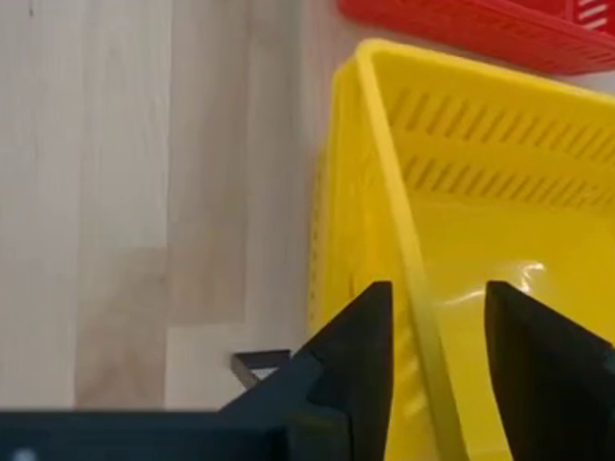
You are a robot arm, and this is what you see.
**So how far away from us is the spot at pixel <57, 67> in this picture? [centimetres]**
31.1 cm

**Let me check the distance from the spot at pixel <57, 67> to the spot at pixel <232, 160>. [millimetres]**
107 mm

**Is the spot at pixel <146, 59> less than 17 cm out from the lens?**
no

